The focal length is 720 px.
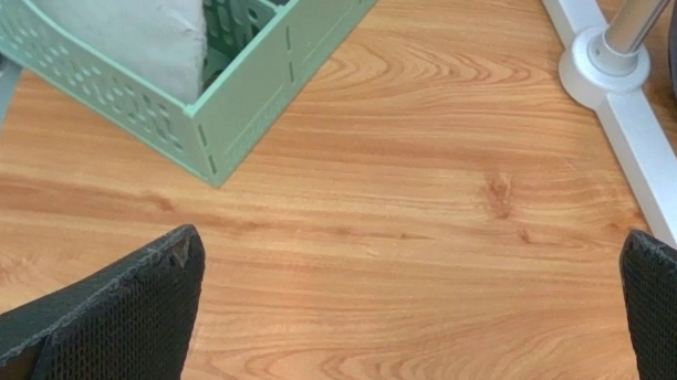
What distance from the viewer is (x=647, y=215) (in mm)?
443

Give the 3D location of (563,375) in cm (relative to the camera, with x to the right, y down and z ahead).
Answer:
(13.1, 10.7, 40.9)

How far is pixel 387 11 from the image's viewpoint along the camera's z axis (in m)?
0.519

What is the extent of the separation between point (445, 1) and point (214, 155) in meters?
0.216

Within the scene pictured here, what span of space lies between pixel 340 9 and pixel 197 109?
14.0 centimetres

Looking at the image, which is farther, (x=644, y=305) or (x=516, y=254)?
(x=516, y=254)

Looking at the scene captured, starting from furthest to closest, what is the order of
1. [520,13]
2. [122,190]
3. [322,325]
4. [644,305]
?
[520,13] > [122,190] > [322,325] > [644,305]

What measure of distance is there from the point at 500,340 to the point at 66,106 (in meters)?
0.312

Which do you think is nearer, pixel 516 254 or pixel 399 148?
pixel 516 254

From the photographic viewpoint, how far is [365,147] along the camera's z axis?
47.1 centimetres

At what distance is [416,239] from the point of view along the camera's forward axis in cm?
44.5

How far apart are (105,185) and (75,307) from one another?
0.373m

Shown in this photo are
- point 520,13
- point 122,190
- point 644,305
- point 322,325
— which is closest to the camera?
point 644,305

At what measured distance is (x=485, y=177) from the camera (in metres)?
0.463

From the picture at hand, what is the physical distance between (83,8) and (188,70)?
0.232ft

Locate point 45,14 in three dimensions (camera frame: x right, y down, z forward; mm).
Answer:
(-156, -95, 398)

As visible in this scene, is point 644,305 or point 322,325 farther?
point 322,325

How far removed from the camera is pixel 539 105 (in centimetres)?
48.6

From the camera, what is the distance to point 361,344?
41.8 centimetres

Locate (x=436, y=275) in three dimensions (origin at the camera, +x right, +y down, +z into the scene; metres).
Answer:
(0.060, 0.051, 0.435)

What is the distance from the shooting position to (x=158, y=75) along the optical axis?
0.426m

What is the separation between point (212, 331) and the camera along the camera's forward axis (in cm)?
42.2

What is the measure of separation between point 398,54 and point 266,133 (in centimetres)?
11.0
